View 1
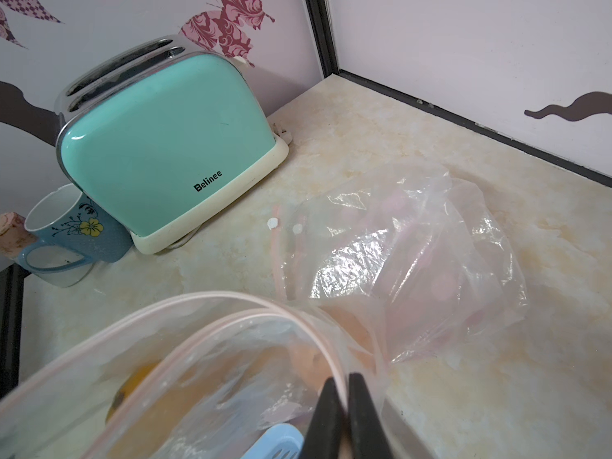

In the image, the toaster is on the left.
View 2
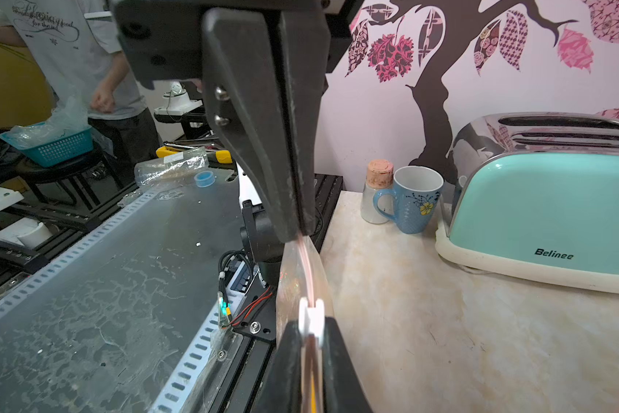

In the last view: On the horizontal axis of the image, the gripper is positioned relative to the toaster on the left.
